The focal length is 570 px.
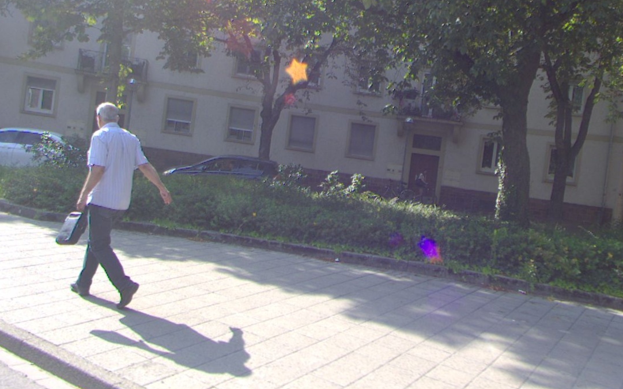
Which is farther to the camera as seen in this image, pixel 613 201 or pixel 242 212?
pixel 613 201

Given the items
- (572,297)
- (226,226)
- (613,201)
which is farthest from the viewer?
(613,201)

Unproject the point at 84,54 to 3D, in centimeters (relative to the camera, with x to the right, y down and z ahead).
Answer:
(-1023, -609, 2601)

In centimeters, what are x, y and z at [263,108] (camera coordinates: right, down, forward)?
(-232, -410, 2796)

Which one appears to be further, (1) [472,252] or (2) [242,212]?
(2) [242,212]

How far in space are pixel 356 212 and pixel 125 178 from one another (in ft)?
14.9

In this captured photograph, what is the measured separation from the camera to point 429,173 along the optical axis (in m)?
27.3

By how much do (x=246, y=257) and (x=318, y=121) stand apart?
20902 mm

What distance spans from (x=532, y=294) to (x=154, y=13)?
976 cm

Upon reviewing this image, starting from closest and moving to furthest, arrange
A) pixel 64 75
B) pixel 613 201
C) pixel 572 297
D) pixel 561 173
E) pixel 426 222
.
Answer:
1. pixel 572 297
2. pixel 426 222
3. pixel 561 173
4. pixel 613 201
5. pixel 64 75

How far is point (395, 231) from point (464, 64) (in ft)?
18.0

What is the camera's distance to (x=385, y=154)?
27489mm

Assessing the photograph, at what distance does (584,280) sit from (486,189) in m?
19.9

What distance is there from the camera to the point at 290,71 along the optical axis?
27852 millimetres

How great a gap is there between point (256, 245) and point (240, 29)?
584 cm

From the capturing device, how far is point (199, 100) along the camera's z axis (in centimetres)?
2777

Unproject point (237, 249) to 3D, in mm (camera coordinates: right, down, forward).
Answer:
(-1013, 718, 7922)

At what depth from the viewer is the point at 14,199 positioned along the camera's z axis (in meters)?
9.33

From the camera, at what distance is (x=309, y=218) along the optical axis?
28.5 ft

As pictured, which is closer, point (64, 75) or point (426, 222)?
point (426, 222)

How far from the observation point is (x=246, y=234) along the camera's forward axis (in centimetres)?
835

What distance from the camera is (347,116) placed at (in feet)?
90.9

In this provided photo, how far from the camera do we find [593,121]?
80.7ft
